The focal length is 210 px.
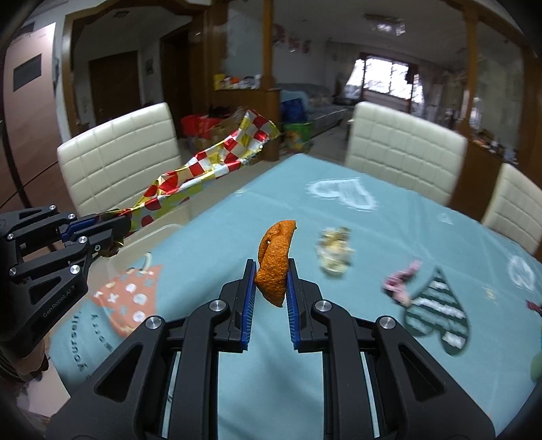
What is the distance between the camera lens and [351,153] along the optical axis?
643 mm

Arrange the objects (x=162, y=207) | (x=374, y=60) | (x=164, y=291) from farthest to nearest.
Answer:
(x=374, y=60), (x=164, y=291), (x=162, y=207)

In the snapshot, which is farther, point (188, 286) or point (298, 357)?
point (188, 286)

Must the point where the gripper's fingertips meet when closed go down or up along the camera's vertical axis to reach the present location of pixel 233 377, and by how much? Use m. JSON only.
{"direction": "down", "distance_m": 0.137}

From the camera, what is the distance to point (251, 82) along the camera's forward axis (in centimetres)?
215.5

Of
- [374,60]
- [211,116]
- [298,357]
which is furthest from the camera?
[374,60]

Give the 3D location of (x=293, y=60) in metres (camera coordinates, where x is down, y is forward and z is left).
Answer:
(-3.189, 3.371, -0.464)

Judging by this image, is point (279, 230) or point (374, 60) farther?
point (374, 60)

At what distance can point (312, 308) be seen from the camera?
7.5 cm

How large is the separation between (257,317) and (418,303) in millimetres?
240

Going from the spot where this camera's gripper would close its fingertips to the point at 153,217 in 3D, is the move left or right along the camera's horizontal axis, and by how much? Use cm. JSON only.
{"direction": "left", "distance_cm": 9.9}

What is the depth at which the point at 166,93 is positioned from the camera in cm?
279.7

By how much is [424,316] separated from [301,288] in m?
0.271

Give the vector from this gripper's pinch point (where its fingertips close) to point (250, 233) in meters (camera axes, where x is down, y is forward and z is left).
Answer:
(-0.009, 0.232, 0.036)

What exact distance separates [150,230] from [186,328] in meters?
0.716

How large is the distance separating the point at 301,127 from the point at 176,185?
2.604 meters

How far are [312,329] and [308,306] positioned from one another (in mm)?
12

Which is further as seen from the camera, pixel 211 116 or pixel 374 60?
pixel 374 60

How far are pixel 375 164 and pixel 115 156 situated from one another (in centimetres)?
82.0

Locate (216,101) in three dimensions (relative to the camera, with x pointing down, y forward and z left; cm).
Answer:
(-148.1, 232.9, 69.0)

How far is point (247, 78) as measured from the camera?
2230mm

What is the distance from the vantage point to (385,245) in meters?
0.333

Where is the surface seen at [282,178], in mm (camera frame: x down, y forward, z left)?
(-95, 515, -29)

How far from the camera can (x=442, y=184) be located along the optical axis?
1.622 feet

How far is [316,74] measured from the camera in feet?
14.017

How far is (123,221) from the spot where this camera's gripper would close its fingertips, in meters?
0.120

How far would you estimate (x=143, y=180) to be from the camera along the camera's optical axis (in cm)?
57.5
